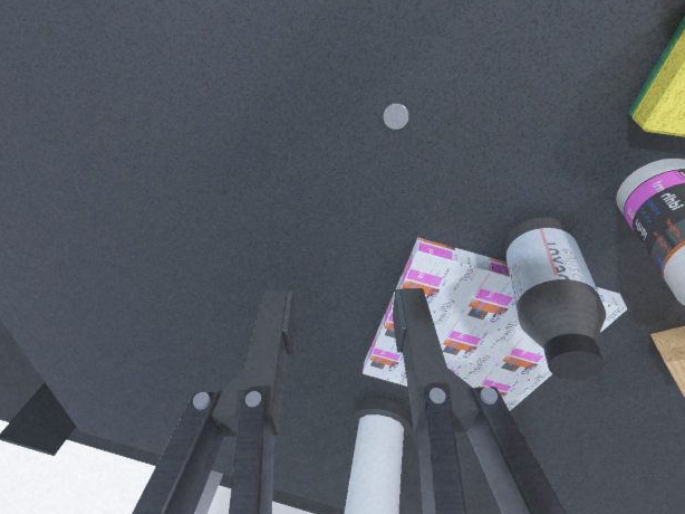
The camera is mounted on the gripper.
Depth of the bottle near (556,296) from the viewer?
9.3 inches
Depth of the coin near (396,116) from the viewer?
10.4 inches
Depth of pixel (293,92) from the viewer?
10.6 inches
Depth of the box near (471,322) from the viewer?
14.3 inches
